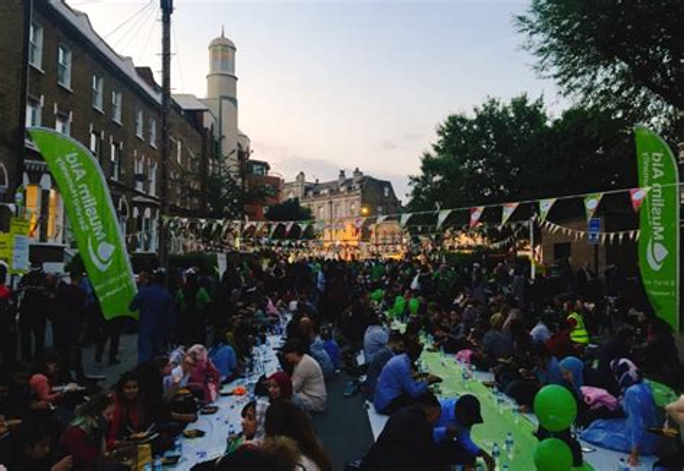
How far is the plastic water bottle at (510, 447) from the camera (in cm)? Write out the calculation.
Edge pixels: (509, 432), (509, 458)
True span ≈ 33.0 cm
Span in pixels = 458 - 432 = 26 px
Focal length ≈ 570 px
Distance = focal length · true span / span in pixels = 570 · 33.0 / 26 = 723.5 cm
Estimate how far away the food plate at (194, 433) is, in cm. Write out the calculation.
Edge pixels: (183, 434), (205, 432)
True span ≈ 28.4 cm
Span in pixels = √((205 - 183)² + (434 - 432)²) = 22 px
Distance = focal length · true span / span in pixels = 570 · 28.4 / 22 = 735.8 cm
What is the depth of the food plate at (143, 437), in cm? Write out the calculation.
Edge pixels: (128, 440), (159, 434)
True span ≈ 33.0 cm
Span in pixels = √((159 - 128)² + (440 - 434)²) = 32 px
Distance = focal length · true span / span in pixels = 570 · 33.0 / 32 = 587.8 cm
